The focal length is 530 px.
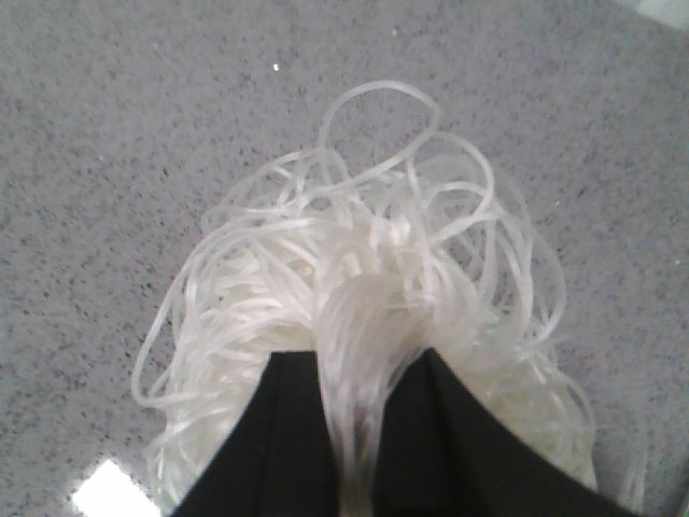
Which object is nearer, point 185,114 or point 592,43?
point 185,114

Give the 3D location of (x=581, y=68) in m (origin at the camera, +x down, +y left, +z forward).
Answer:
(-0.129, -0.175, 0.390)

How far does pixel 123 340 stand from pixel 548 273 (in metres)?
0.239

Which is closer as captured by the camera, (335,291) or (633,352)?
(335,291)

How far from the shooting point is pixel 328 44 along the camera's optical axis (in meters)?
0.402

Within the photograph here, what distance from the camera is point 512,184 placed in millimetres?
336

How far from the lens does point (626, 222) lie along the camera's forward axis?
0.323 m

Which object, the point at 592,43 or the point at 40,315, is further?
the point at 592,43

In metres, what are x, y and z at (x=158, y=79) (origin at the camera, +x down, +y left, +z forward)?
(-0.120, 0.131, 0.383)

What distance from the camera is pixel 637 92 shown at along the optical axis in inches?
14.87

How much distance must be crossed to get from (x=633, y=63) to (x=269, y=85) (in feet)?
0.875

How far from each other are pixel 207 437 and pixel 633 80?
0.380m

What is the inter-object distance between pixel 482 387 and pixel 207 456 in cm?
8.1

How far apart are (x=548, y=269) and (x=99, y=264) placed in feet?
0.850

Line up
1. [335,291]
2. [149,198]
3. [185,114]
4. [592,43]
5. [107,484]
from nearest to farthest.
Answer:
1. [335,291]
2. [107,484]
3. [149,198]
4. [185,114]
5. [592,43]

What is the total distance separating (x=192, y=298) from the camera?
0.171 meters

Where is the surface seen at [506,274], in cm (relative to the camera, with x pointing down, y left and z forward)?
(1.6, -9.6, 30.7)

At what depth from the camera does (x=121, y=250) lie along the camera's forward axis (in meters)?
0.314

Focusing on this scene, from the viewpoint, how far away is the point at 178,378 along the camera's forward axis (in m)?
0.176

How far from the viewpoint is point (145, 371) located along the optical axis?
0.278 metres

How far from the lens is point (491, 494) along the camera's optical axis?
69 mm

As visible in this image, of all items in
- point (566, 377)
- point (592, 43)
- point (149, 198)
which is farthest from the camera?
point (592, 43)

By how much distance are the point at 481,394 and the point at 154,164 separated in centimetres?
27.4
